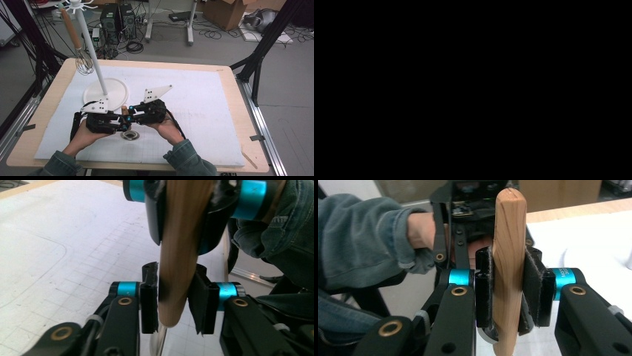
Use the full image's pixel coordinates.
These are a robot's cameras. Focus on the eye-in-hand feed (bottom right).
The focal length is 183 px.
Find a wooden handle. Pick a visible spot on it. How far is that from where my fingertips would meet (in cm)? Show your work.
Where the fingertips would meet: pixel (503, 265), depth ≈ 11.2 cm
Wooden handle: pixel (510, 221), depth ≈ 8.0 cm
Forward = object depth - fingertip depth = 8.0 - 11.2 = -3.2 cm
Right of the fingertips ≈ 0.1 cm
Down from the fingertips ≈ -2.1 cm
Total distance = √(forward² + right² + down²) = √((-3.2)² + 0.1² + (-2.1)²) = 3.8 cm
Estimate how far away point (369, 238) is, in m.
0.268
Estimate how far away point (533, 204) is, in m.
1.864
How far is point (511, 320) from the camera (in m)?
0.120
